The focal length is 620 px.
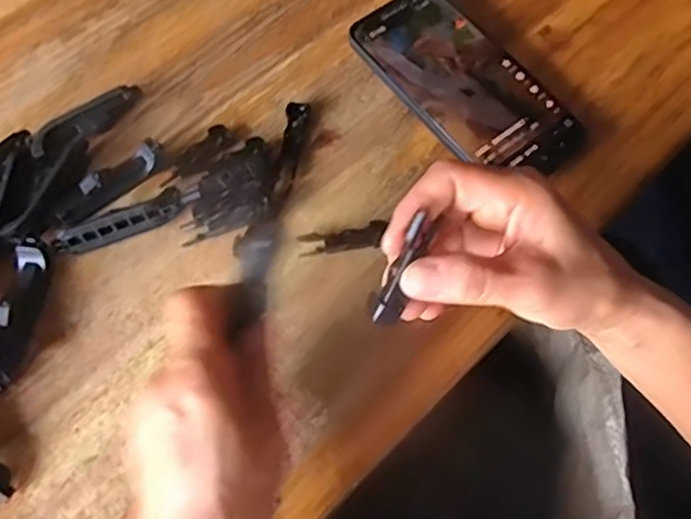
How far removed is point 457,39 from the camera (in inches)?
16.16

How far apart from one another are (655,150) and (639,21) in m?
0.117

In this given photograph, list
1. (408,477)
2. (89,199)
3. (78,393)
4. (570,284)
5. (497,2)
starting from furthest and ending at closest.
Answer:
(408,477) → (497,2) → (89,199) → (78,393) → (570,284)

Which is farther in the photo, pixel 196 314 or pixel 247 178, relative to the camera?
pixel 247 178

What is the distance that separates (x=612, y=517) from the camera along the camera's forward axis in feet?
1.379

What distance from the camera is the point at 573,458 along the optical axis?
492mm

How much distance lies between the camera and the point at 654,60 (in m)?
0.413

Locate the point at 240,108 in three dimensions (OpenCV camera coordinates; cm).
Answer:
(-6.7, -10.0, 41.6)

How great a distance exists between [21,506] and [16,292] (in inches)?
4.45

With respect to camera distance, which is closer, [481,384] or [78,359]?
[78,359]

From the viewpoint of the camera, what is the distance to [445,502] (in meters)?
0.503

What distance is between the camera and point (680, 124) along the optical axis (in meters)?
0.384

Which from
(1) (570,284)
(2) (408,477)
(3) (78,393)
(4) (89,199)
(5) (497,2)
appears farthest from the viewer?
(2) (408,477)

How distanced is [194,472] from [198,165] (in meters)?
0.209

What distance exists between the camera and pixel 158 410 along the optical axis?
252 millimetres

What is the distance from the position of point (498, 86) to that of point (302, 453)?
0.836 ft

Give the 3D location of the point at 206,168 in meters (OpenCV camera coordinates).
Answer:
(-0.084, -0.057, 0.394)

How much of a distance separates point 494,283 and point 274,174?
0.596ft

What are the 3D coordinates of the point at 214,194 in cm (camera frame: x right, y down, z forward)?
(-7.5, -3.9, 37.9)

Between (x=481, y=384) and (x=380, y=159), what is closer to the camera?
(x=380, y=159)

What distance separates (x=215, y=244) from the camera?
15.05 inches

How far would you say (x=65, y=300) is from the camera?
1.212 ft
